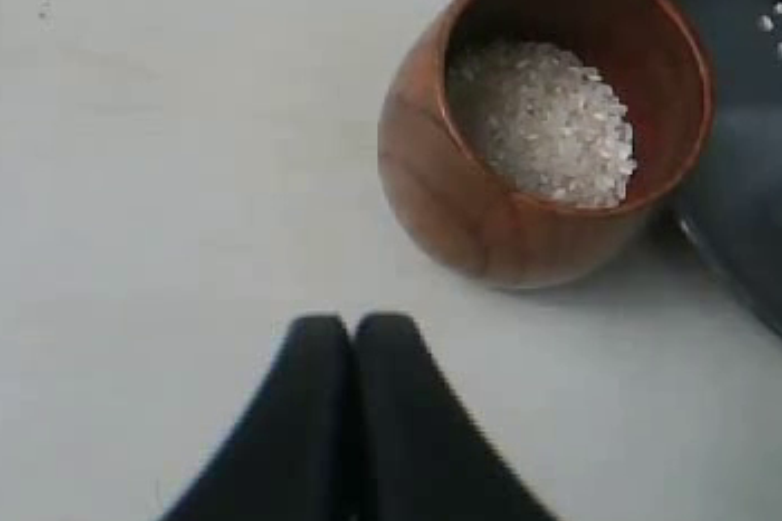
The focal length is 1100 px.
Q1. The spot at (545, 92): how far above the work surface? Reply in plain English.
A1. Its height is 1.4 inches.

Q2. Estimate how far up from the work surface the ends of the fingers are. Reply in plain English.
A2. I'd estimate 7.0 inches.

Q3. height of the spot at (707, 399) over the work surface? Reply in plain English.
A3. Its height is 0.0 inches.

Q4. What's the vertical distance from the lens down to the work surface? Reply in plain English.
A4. It's 11.8 inches up.

